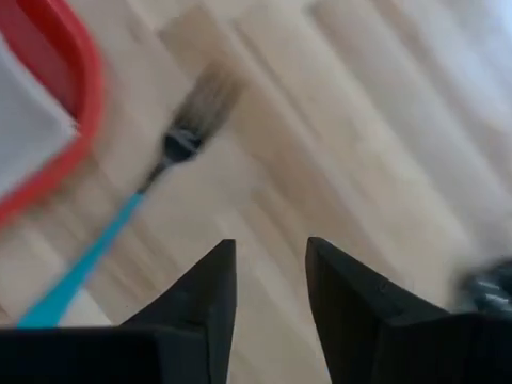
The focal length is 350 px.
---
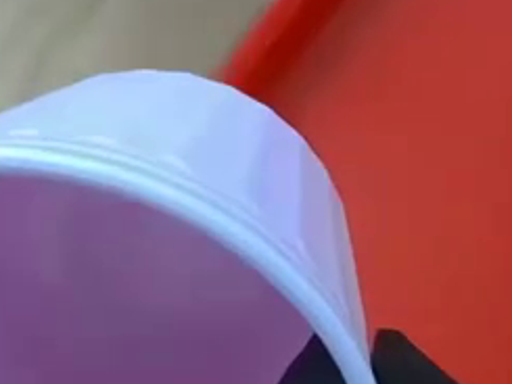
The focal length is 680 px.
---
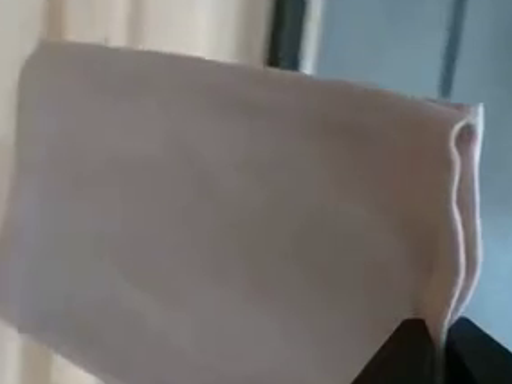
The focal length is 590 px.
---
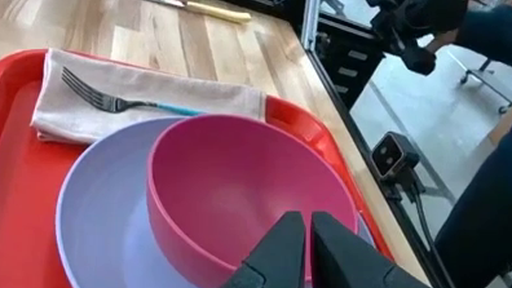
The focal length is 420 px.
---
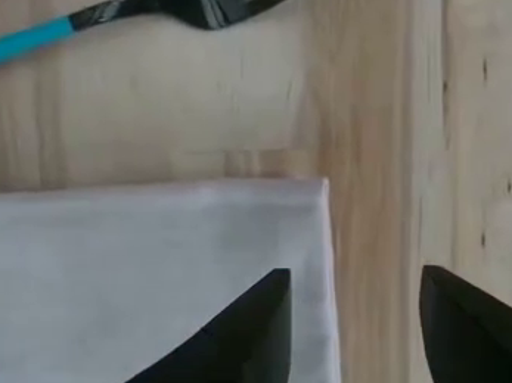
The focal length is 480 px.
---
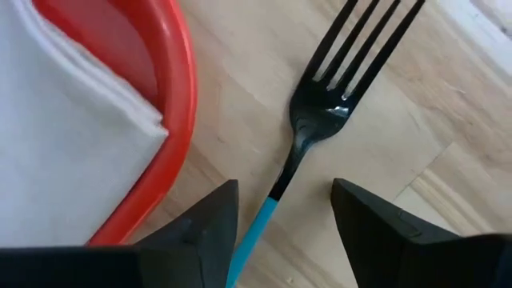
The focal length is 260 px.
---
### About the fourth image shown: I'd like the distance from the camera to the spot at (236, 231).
34.0 cm

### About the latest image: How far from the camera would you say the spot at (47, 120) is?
9.4 cm

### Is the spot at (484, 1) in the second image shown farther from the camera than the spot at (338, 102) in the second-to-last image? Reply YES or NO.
YES

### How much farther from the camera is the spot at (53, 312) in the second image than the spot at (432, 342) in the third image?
6.8 cm

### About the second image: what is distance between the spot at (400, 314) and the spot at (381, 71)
11.8 cm

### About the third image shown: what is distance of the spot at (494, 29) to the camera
192.6 cm

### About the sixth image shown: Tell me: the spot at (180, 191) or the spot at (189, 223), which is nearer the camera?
the spot at (189, 223)

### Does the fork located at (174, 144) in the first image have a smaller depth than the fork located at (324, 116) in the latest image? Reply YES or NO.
NO

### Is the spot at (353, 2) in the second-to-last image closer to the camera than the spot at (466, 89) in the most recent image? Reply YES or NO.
NO

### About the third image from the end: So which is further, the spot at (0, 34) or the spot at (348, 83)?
the spot at (348, 83)

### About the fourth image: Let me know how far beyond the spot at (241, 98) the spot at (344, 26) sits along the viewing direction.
36.1 cm

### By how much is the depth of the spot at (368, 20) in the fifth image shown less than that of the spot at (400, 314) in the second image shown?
17.9 cm

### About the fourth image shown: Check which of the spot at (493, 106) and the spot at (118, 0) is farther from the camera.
the spot at (493, 106)

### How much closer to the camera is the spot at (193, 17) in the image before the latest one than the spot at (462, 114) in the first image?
10.6 cm

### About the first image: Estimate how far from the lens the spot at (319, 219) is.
23.6 cm

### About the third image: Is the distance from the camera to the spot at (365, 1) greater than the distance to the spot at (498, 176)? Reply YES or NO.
NO

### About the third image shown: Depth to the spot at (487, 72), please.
194.1 cm

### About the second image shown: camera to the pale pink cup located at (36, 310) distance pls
15.3 cm

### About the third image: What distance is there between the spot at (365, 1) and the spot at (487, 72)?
54.9 cm

